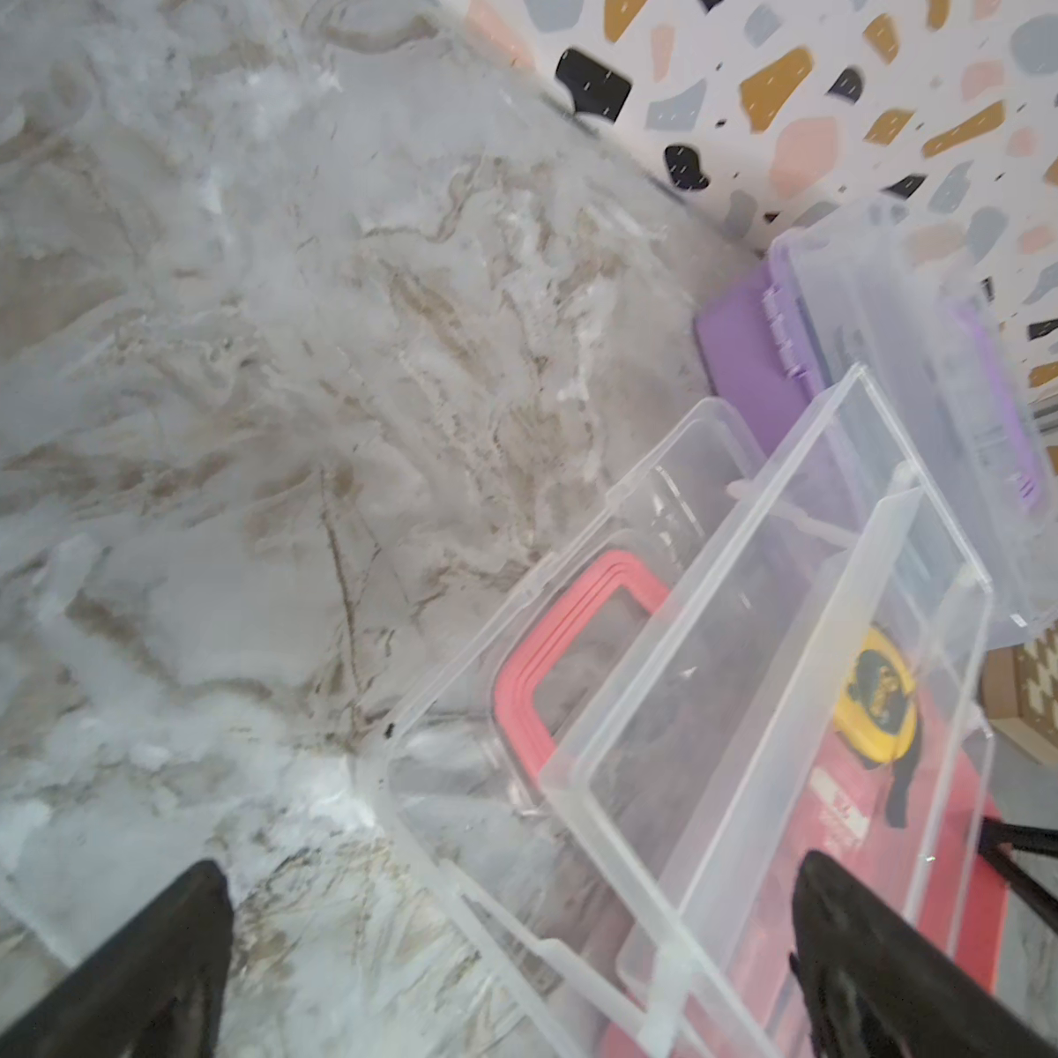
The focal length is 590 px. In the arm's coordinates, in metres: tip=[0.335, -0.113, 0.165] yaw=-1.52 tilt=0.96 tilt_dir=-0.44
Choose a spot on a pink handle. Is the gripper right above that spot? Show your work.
Pink handle: pixel (620, 570)
Where the gripper would land: (279, 826)
Gap right in the image ≈ 0.166 m
Gap up in the image ≈ 0.116 m
Image right, in the arm's axes = (cos(yaw), sin(yaw)) = (cos(-1.52), sin(-1.52)) = (0.051, -0.999)
Image up, in the arm's axes = (-sin(yaw), cos(yaw)) = (0.999, 0.051)
Move = gap right × image right + gap up × image up = 0.166 × (0.051, -0.999) + 0.116 × (0.999, 0.051) = (0.124, -0.160) m
Goal = tip + move = (0.335, -0.113) + (0.124, -0.160) = (0.459, -0.273) m
Length of the move = √(0.124² + (-0.160)²) = 0.202 m
Lined up (within 0.02 m)? 0.202 ≥ 0.02, so no
